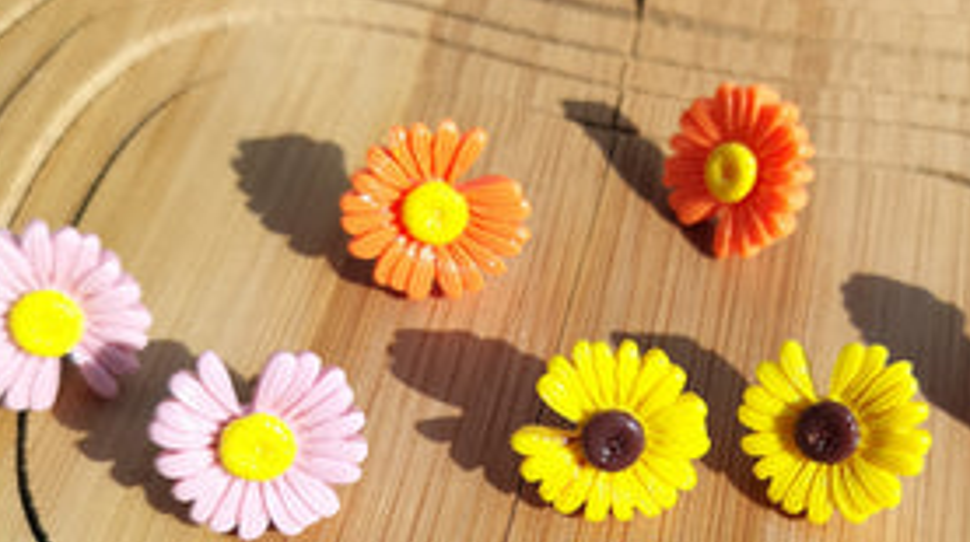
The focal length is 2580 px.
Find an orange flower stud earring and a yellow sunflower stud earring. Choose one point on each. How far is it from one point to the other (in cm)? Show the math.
Orange flower stud earring: at (432, 215), depth ~ 18.3 cm
Yellow sunflower stud earring: at (614, 431), depth ~ 17.4 cm
Offset in the image plane ~ 2.0 cm
Depth offset = 18.3 - 17.4 = 0.9 cm
Distance = sqrt(offset in the image plane**2 + depth offset**2) = sqrt(2.0**2 + 0.9**2) = 2.2 cm
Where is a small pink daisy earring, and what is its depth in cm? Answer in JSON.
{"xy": [260, 445], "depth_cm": 17.3}
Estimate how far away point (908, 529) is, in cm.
17.9
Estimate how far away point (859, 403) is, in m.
0.178
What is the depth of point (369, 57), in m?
0.198
